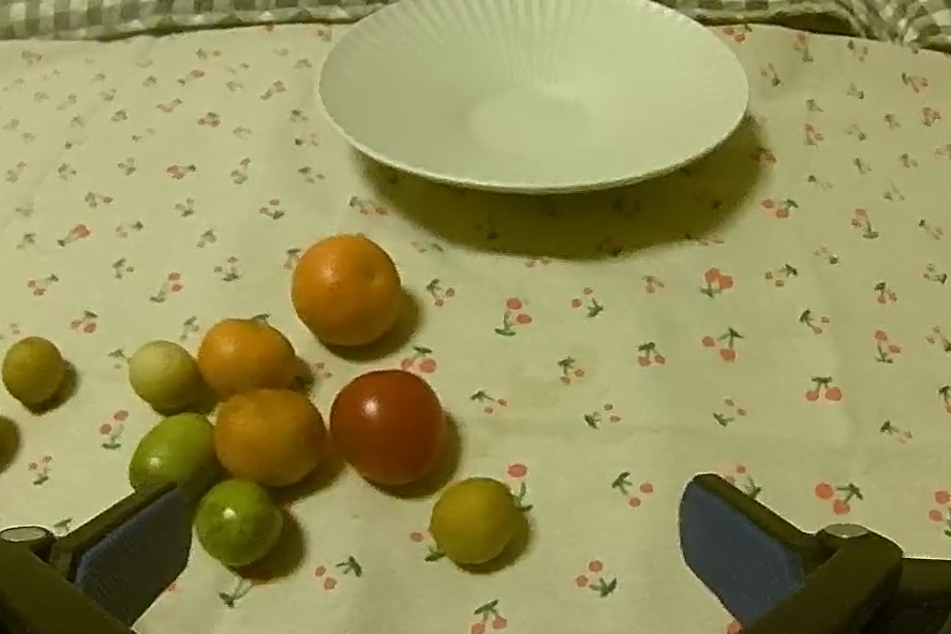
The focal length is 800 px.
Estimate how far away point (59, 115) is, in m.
0.462
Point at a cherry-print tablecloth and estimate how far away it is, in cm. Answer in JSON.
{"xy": [922, 326], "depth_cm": 29.1}
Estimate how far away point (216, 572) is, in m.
0.236
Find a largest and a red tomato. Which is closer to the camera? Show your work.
Largest: at (345, 289), depth ≈ 29.1 cm
Red tomato: at (388, 425), depth ≈ 25.1 cm
Compare the depths: 25.1 < 29.1
Answer: red tomato
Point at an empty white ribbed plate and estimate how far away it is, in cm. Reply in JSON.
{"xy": [440, 79], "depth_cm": 42.3}
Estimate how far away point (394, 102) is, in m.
0.397
